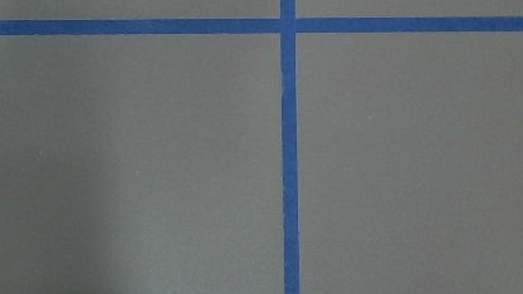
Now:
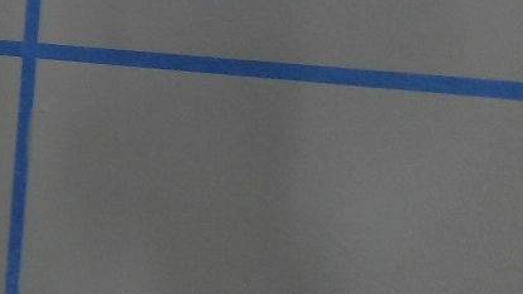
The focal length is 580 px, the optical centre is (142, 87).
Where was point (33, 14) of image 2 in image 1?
out of view
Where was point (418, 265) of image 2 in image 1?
[54, 183]
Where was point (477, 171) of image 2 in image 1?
[93, 97]
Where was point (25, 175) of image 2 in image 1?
out of view
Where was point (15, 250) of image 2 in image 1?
out of view
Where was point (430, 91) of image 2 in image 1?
[50, 33]
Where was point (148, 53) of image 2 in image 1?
out of view
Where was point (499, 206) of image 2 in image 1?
[113, 124]
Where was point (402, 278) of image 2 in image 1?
[43, 196]
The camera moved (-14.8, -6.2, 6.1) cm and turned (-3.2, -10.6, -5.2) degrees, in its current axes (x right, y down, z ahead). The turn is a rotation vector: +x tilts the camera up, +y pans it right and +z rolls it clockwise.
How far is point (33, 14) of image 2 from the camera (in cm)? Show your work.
In image 1: out of view, so can't triangulate
Estimated depth ≈ 37.5 cm
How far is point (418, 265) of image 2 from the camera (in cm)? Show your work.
In image 1: (54, 183)
Lens distortion: small
Without the rotation = (54, 183) rotated by (3.2, 10.6, 5.2) degrees = (155, 146)
Disparity in x = 155 - 418 = -263 px
Pixels from centre = 155 - 142 = 13 px
Depth = (focal length * move right - pixels from centre * move ahead) / disparity = (580 * (-14.8) - 13 * 6.1) / (-263) = (-8584 - 79.3) / (-263) = -8663.3 / (-263) = 32.9 cm
